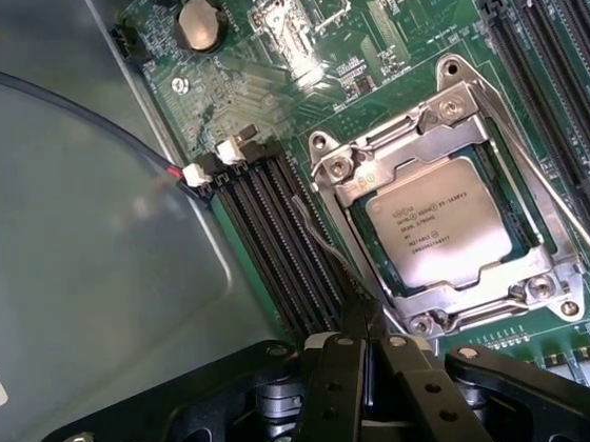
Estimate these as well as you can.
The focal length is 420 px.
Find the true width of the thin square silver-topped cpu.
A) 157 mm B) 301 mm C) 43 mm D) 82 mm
C
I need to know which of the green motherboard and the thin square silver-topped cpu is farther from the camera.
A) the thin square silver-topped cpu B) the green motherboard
B
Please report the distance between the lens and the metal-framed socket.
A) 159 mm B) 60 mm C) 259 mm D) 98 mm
A
